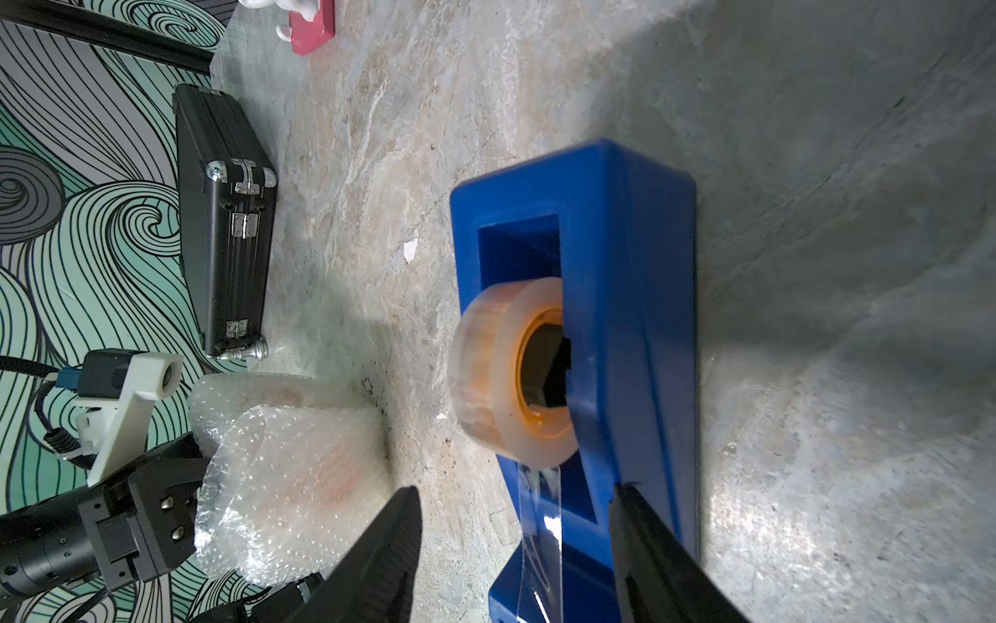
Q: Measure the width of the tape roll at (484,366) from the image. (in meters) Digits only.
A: 0.03
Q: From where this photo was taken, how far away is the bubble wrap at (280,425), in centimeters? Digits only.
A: 21
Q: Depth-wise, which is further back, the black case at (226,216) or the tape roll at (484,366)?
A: black case
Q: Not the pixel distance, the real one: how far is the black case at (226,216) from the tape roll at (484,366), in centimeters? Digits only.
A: 46
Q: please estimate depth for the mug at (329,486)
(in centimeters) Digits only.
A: 24
